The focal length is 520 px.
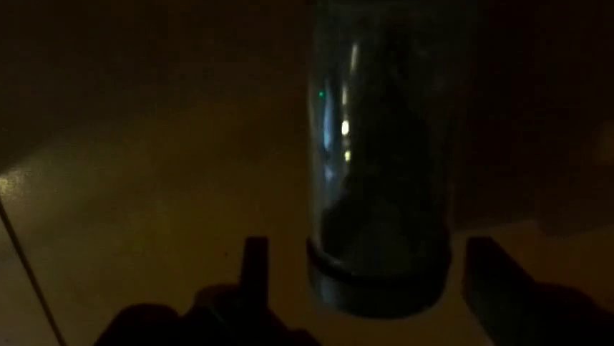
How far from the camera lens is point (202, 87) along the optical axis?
0.175 metres

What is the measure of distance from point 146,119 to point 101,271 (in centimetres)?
8.2

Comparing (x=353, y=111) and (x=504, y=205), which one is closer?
(x=353, y=111)

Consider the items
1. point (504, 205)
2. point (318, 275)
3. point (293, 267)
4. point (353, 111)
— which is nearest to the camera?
point (353, 111)

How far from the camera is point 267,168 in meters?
0.185

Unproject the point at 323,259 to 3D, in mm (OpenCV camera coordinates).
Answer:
(5, 25, 152)

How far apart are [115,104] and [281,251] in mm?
82

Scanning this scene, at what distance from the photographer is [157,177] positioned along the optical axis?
196 millimetres

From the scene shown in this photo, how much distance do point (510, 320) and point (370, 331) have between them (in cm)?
8.7

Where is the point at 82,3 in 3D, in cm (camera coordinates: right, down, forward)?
(-7.2, -5.5, 16.8)

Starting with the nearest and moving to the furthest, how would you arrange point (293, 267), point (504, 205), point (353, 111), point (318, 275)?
point (353, 111) → point (318, 275) → point (504, 205) → point (293, 267)

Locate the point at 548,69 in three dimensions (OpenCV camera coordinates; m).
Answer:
(0.068, -0.029, 0.154)

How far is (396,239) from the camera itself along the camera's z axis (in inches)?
5.58

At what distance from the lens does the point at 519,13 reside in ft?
0.486

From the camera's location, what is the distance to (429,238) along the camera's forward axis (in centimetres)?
14.6

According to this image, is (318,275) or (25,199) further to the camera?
(25,199)

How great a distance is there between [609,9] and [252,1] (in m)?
0.096

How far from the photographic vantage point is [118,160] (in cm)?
19.5

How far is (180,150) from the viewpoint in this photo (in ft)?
0.617

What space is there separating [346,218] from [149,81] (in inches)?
3.35

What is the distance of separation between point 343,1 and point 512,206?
9.4cm

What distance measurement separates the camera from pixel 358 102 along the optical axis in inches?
5.07

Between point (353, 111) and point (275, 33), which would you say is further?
point (275, 33)
